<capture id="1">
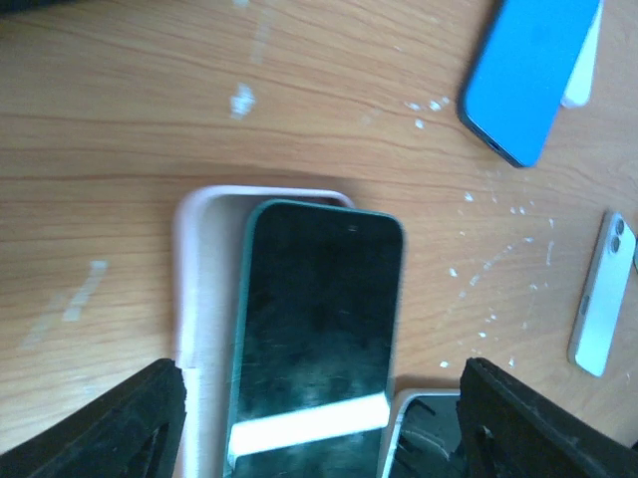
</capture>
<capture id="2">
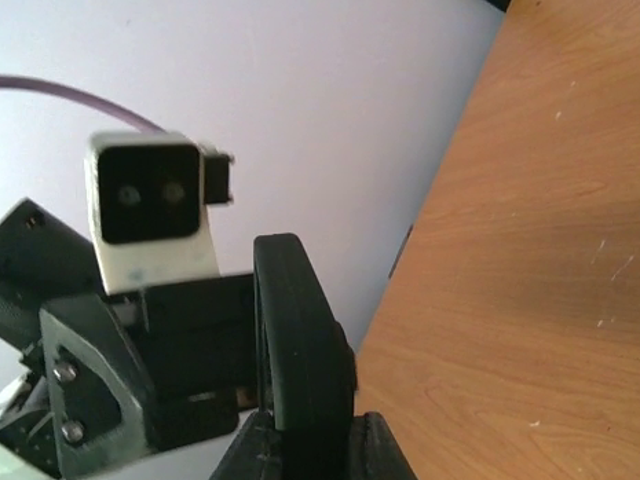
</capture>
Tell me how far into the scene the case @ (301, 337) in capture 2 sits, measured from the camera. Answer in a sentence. Along the camera's viewing axis, the case @ (301, 337) in capture 2 is 0.093 metres out.
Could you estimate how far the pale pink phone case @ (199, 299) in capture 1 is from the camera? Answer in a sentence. The z-distance from the camera to the pale pink phone case @ (199, 299) in capture 1 is 0.137 metres.
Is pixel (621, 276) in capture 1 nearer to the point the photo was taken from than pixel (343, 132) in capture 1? No.
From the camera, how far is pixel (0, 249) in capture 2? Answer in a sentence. The camera sees pixel (0, 249) in capture 2 at a depth of 0.258 metres.
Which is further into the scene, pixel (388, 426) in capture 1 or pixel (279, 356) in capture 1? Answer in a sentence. Of pixel (388, 426) in capture 1 and pixel (279, 356) in capture 1, the one farther from the camera is pixel (388, 426) in capture 1.
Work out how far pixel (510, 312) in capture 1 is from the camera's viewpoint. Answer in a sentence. From where the picture was taken, pixel (510, 312) in capture 1 is about 0.273 metres away.
